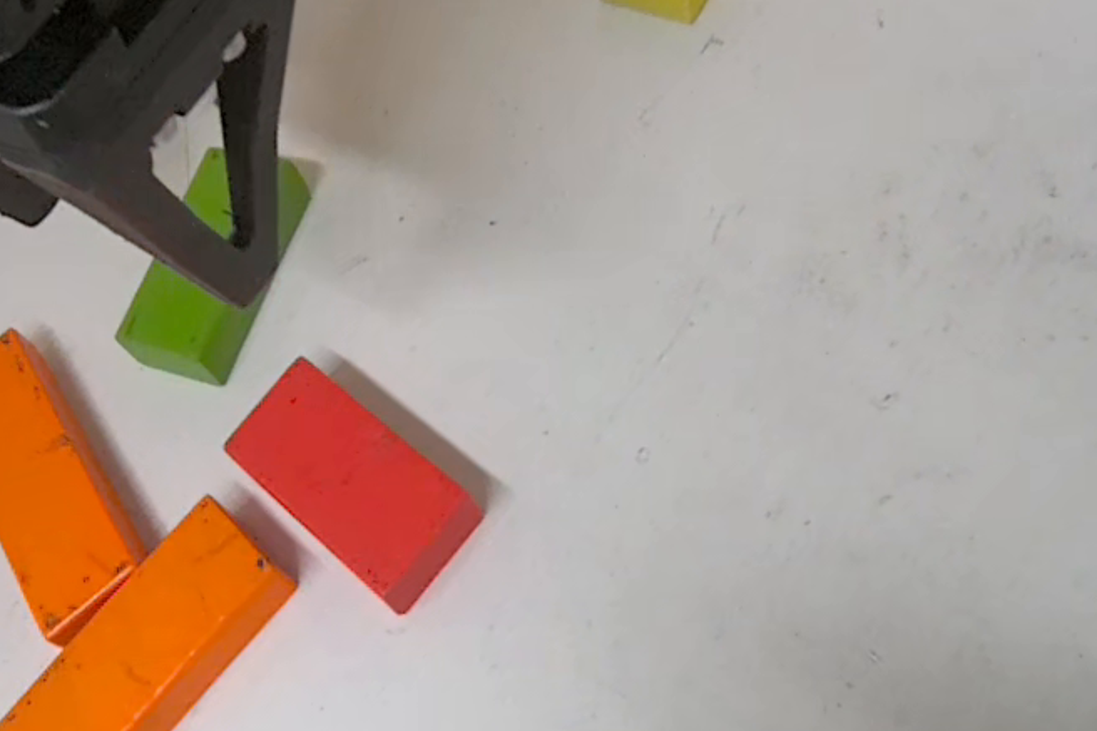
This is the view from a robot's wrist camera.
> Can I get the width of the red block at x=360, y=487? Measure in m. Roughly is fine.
Probably around 0.03 m.
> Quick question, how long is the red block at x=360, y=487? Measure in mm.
It's 61 mm long.
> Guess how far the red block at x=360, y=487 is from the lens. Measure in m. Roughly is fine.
Around 0.26 m.
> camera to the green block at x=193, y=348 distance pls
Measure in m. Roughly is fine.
0.30 m from the camera.
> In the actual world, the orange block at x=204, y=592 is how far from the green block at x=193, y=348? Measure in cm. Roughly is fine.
I get 7 cm.
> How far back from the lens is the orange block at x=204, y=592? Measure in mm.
264 mm or so.
